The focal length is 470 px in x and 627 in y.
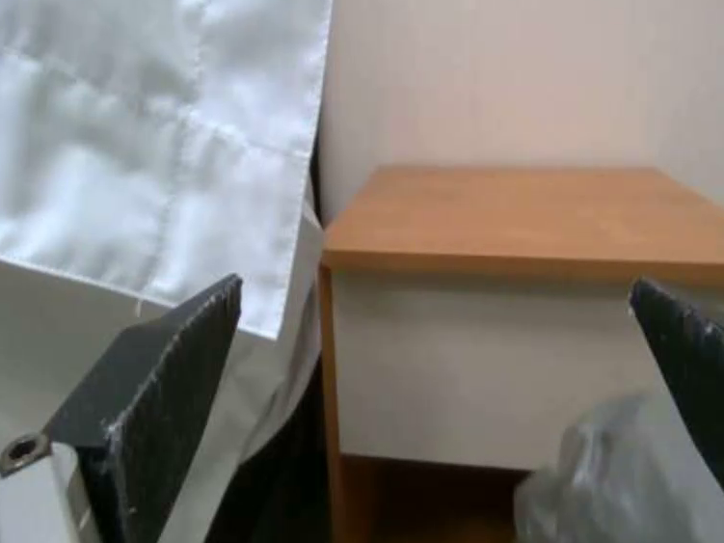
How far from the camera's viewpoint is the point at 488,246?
380 millimetres

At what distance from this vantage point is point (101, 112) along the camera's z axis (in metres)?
0.149

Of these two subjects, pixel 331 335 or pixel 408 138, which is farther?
pixel 408 138

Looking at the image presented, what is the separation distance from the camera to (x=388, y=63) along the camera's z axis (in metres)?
0.675

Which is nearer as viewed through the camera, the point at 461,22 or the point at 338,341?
the point at 338,341

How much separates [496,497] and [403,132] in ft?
1.411

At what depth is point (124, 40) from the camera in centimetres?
14.9

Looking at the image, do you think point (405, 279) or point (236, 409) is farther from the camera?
point (405, 279)

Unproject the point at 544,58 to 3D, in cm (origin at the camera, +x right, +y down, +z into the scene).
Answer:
(25.0, -21.9, 62.9)

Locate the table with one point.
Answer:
(556, 210)

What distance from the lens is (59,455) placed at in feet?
0.222

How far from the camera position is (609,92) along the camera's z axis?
0.621m

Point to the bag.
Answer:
(604, 511)

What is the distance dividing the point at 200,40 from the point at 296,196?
1.89 inches

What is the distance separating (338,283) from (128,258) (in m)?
0.266

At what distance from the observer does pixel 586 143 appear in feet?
2.106

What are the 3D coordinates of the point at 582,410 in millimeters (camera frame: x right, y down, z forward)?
(191, 90, 393)

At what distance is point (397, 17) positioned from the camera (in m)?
0.658

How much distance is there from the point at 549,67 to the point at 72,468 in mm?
677
